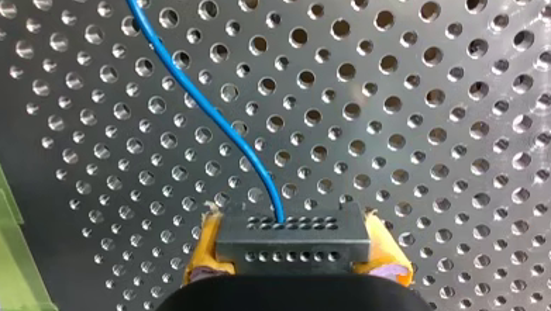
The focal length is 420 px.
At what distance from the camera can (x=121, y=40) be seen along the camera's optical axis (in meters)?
0.217

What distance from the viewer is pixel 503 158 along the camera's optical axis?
0.708 ft

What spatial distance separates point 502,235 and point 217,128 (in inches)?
6.61

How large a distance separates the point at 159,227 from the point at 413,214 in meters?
0.150

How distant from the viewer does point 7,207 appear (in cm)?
26.6

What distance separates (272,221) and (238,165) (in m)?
0.115

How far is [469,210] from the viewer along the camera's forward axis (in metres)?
0.229

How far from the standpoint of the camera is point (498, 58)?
0.650 ft

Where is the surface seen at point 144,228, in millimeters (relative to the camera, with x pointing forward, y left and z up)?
(260, 80, -45)

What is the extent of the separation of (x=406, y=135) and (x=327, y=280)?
5.75 inches

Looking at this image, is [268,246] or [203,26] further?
[203,26]

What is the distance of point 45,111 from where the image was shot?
9.36 inches

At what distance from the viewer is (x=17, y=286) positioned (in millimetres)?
292

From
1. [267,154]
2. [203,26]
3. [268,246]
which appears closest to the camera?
[268,246]

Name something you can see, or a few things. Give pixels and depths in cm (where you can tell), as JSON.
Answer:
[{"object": "blue cable", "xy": [207, 106]}, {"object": "perforated table", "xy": [436, 118], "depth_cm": 21.3}, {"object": "black connector", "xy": [291, 245], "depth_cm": 11.4}]

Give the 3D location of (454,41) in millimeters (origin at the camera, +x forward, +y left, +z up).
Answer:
(198, -83, 53)

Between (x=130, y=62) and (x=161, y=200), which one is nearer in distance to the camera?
(x=130, y=62)

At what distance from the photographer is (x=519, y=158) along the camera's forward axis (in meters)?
0.219
